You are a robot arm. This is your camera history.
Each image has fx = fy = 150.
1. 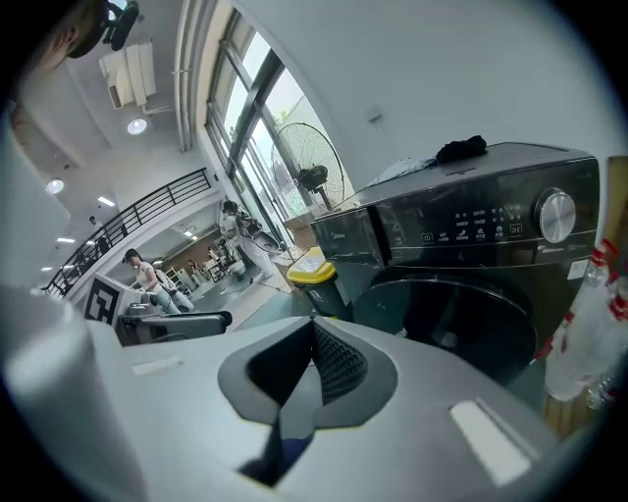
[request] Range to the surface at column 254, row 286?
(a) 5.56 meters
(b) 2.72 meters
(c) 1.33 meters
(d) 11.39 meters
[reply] (b) 2.72 meters
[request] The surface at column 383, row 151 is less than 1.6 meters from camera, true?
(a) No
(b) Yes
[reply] (b) Yes
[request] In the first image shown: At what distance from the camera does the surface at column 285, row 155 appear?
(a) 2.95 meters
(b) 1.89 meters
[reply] (b) 1.89 meters
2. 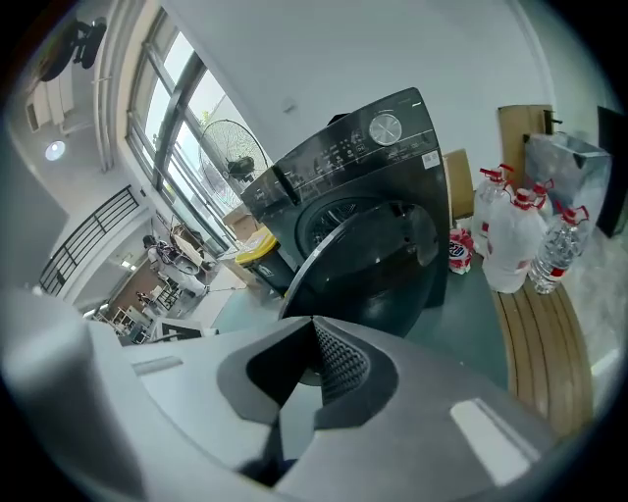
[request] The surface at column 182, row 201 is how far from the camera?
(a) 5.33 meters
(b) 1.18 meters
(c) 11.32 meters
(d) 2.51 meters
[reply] (d) 2.51 meters
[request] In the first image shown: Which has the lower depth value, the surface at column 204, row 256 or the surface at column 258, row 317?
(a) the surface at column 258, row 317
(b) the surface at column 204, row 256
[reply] (a) the surface at column 258, row 317
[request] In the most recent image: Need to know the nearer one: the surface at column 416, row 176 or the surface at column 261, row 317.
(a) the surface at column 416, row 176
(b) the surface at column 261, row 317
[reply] (a) the surface at column 416, row 176
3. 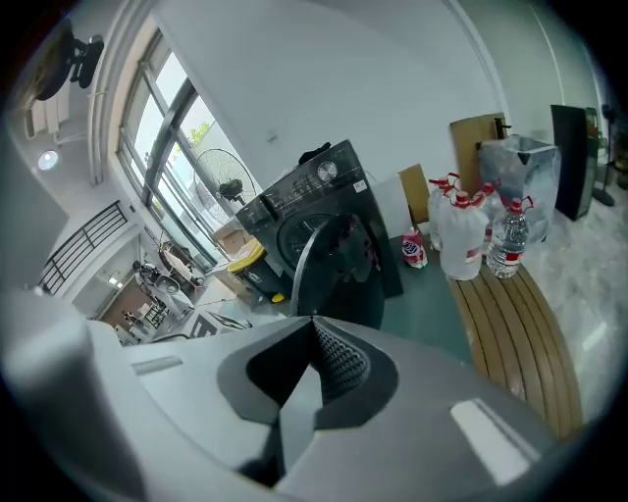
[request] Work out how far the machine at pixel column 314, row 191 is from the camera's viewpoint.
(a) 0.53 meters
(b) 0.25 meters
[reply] (a) 0.53 meters
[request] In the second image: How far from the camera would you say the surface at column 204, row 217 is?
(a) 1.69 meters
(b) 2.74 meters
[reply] (b) 2.74 meters
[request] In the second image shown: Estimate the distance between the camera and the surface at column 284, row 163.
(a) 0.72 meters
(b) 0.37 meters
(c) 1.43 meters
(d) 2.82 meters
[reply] (b) 0.37 meters
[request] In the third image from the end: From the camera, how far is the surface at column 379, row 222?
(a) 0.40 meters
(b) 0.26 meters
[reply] (b) 0.26 meters
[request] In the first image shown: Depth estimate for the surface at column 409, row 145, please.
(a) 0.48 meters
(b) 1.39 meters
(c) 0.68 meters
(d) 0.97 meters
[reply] (c) 0.68 meters
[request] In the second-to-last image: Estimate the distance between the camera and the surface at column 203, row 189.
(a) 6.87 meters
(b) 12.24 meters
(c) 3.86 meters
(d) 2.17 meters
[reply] (d) 2.17 meters
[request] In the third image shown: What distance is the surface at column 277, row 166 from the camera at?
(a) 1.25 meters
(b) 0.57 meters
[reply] (a) 1.25 meters
